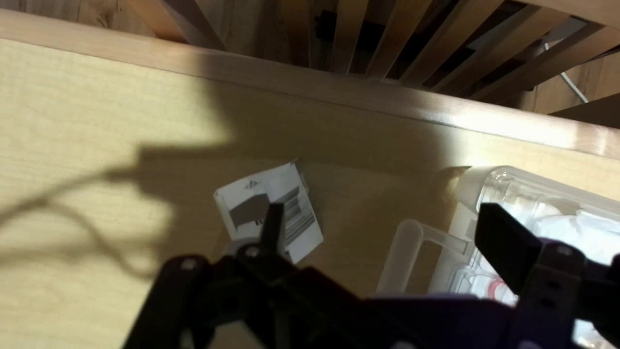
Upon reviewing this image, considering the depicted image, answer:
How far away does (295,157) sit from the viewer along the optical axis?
0.292 m

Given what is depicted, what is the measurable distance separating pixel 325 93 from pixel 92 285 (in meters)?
0.256

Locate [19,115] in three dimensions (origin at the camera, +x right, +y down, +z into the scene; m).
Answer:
(-0.241, -0.049, 0.293)

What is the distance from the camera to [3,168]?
297 millimetres

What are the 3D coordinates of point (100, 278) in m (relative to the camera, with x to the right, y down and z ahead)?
(-0.182, 0.089, 0.305)

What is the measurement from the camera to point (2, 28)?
0.286m

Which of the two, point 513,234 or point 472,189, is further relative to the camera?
point 472,189

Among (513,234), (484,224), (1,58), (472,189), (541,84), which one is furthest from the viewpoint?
(541,84)

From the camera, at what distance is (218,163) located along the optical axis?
0.963 ft

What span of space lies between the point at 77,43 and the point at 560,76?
4.068ft

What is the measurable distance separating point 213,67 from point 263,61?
1.60 inches

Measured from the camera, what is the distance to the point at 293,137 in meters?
0.291

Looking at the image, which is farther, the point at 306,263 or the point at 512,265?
the point at 306,263

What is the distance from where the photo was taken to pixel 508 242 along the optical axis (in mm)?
133

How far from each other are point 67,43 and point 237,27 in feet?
2.916

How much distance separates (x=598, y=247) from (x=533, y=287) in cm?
25.5

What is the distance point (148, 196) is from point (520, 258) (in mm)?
271

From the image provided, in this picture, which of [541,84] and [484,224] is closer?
[484,224]

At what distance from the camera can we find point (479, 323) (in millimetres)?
87

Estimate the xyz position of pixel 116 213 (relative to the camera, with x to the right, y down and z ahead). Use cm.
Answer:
(-16.5, 3.2, 29.9)

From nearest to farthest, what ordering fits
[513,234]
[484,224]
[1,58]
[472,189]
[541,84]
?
[513,234], [484,224], [472,189], [1,58], [541,84]

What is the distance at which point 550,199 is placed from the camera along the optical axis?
0.276 metres

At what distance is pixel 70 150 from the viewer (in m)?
0.295
